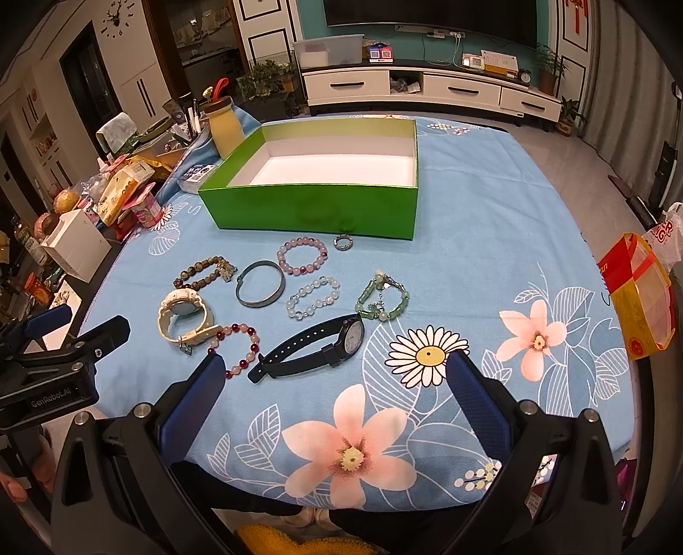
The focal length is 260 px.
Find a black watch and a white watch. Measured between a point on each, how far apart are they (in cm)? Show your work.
Black watch: pixel (316, 352), depth: about 21.0 cm
White watch: pixel (184, 316), depth: about 27.6 cm
Difference across the image: about 16.8 cm
Depth difference = 27.6 - 21.0 = 6.6 cm
Total distance = sqrt(difference across the image^2 + depth difference^2) = sqrt(16.8^2 + 6.6^2) = 18.0 cm
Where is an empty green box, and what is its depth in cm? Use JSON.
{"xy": [316, 209], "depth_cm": 29.2}
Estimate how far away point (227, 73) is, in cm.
259.8
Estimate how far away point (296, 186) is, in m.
0.270
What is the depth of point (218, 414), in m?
0.204
